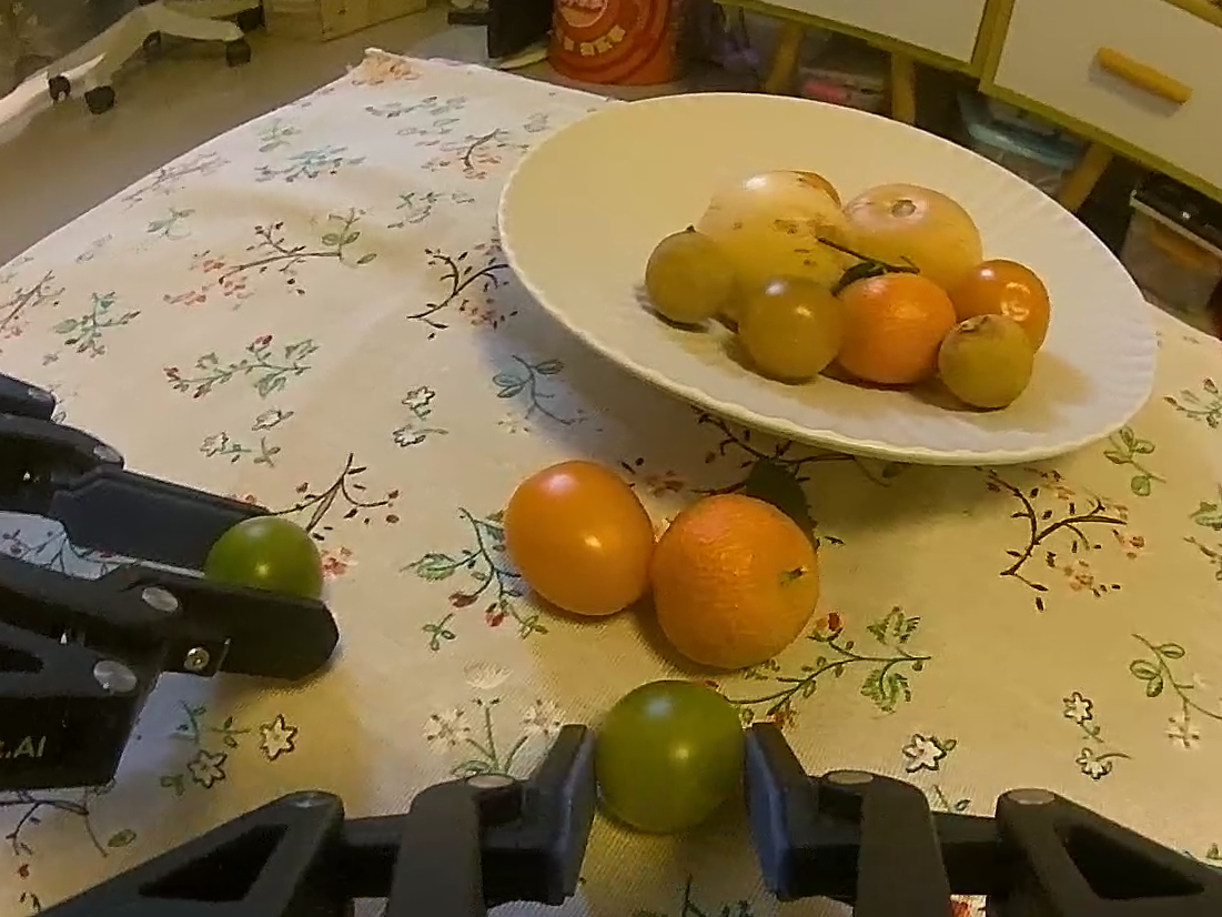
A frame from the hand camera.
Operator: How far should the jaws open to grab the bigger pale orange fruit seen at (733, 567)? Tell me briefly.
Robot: Probably around 35 mm.
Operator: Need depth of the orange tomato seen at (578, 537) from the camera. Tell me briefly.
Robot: It's about 177 mm away.
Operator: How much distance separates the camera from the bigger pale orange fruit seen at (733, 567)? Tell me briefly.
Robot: I'd estimate 166 mm.
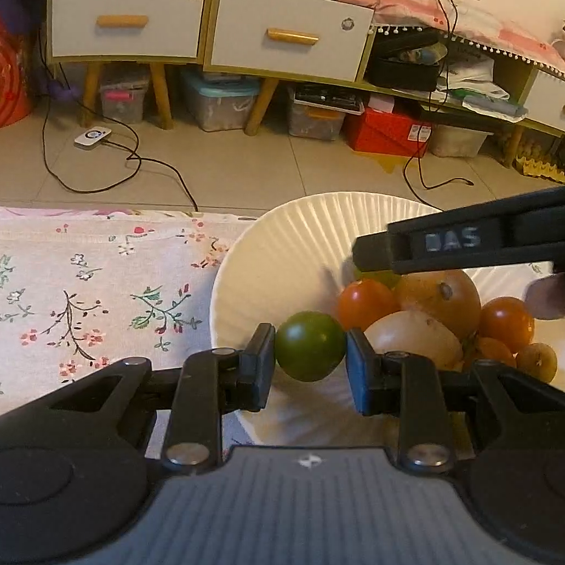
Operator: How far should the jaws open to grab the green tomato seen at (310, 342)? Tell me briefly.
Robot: Probably around 26 mm.
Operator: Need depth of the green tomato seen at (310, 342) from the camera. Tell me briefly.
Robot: It's about 141 mm away.
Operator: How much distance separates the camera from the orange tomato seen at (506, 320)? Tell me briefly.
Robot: I'd estimate 197 mm.
